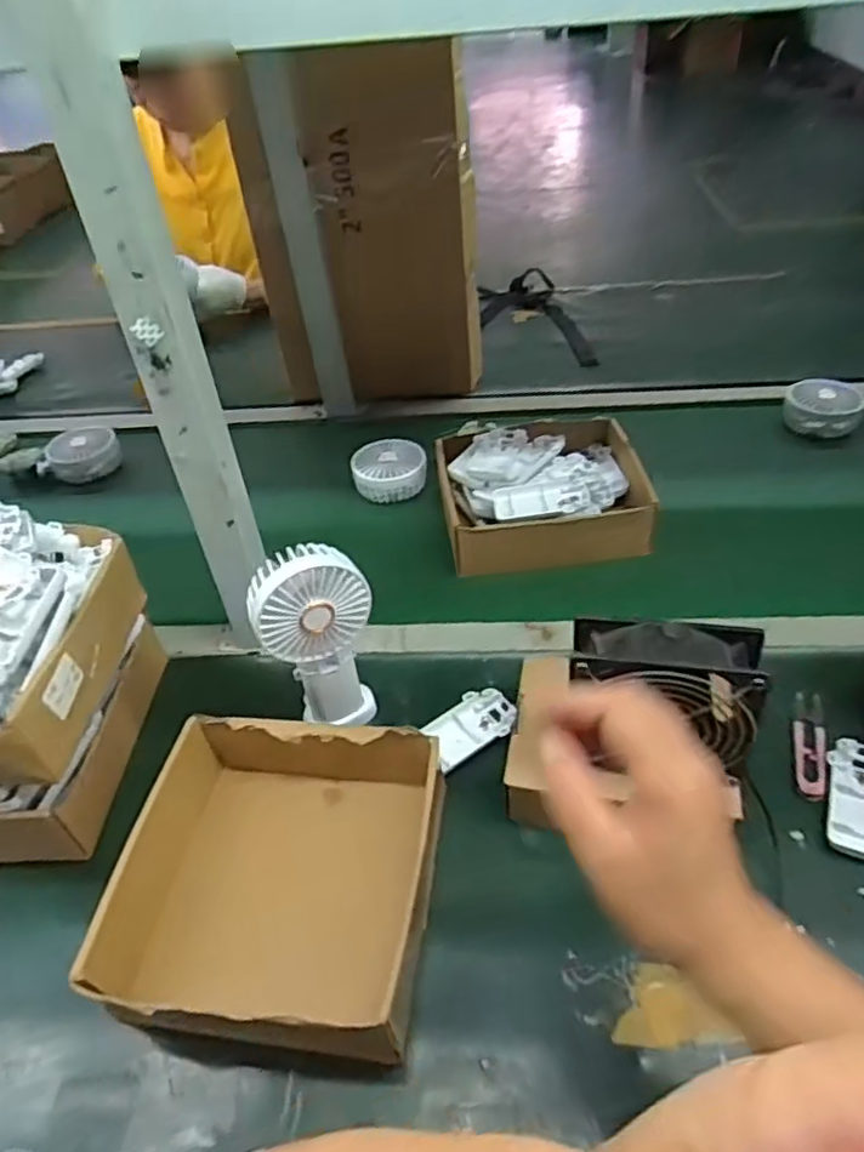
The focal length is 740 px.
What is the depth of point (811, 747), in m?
0.587
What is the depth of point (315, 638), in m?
0.567
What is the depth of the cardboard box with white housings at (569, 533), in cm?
84.1
